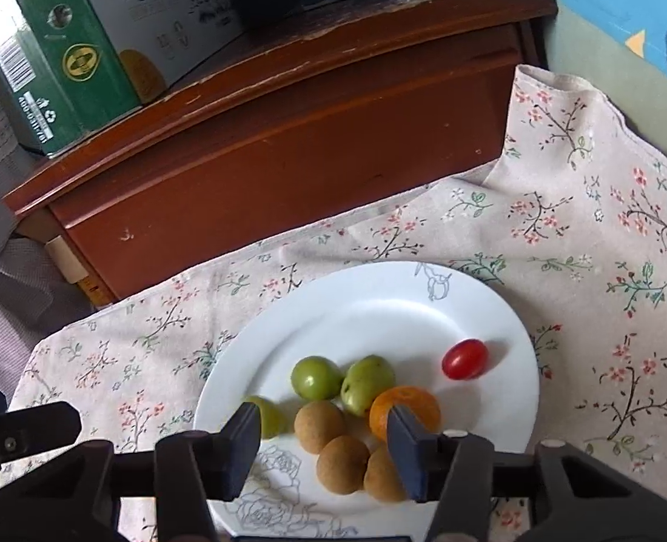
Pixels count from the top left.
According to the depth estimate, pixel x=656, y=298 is 8.7 in from the camera.
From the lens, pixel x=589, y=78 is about 10.1 in away.
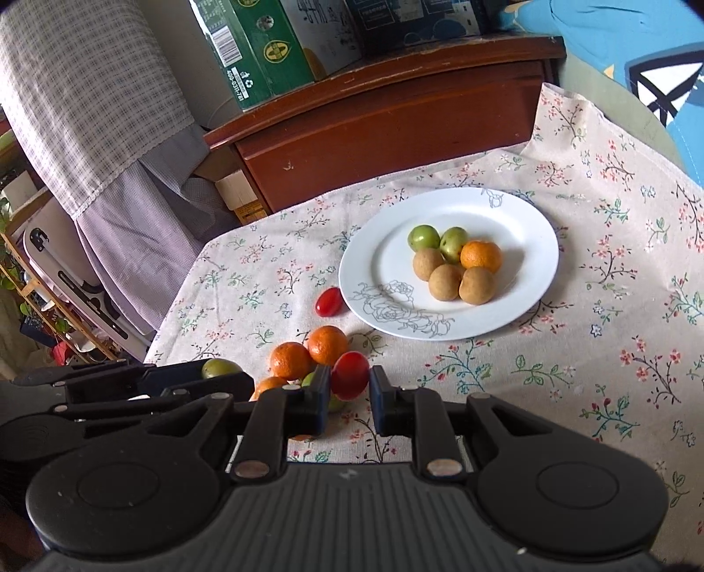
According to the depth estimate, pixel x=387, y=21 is 17.5 in from the camera.
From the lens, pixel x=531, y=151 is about 14.0 in away.
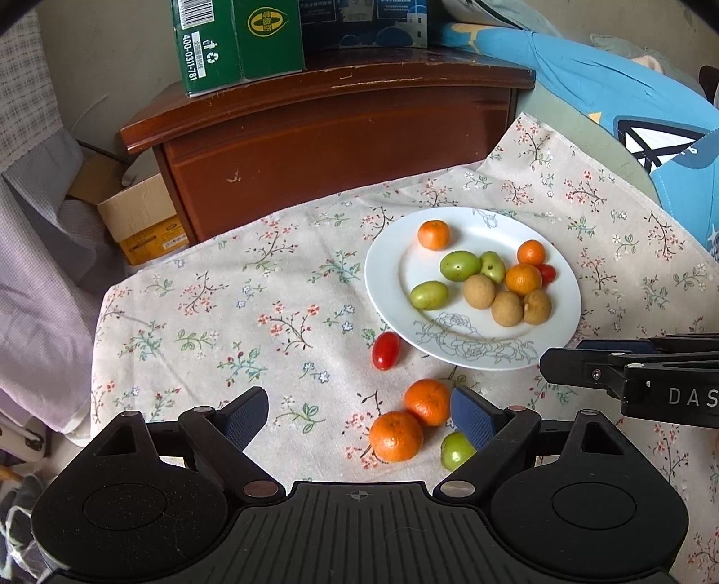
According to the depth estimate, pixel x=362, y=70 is 10.6 in from the camera.
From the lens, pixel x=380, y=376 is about 9.7 in away.
